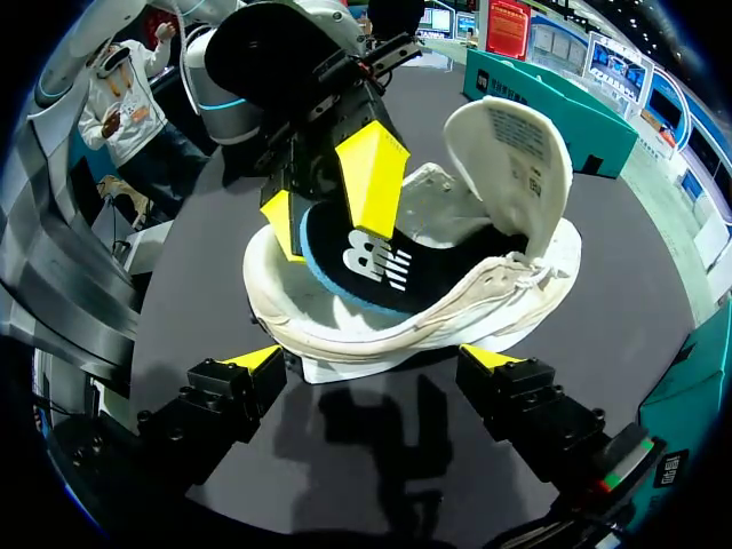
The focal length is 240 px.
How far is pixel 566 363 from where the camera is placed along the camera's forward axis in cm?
16.0

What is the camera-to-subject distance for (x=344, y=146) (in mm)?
88

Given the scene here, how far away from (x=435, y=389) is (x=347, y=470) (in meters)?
0.10

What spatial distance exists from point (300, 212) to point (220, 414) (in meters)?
0.09

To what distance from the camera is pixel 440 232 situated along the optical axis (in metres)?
0.17

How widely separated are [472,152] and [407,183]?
4.5cm

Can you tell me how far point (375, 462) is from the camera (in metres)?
0.14

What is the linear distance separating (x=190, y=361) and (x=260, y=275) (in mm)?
186

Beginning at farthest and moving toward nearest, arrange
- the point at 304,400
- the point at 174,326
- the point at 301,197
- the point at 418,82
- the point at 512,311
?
1. the point at 418,82
2. the point at 174,326
3. the point at 304,400
4. the point at 512,311
5. the point at 301,197

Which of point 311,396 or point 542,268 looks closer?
point 542,268

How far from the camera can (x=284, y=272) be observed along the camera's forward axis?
118mm

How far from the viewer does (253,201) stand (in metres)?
0.30

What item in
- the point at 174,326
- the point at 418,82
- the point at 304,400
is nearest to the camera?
the point at 304,400

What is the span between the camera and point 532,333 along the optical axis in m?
0.18

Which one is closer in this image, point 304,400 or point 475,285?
point 475,285

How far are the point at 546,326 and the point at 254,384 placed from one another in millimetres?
239

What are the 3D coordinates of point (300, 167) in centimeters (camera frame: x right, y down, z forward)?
(-3.7, -5.0, 11.7)

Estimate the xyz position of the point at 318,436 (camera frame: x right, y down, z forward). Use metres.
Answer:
(-0.041, 0.136, 0.152)

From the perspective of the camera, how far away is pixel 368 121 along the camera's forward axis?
8.4 cm

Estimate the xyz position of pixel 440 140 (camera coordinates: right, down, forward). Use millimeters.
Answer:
(117, -205, 357)

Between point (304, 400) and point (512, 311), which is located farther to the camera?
point (304, 400)

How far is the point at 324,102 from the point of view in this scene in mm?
109

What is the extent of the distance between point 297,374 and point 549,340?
0.757 feet
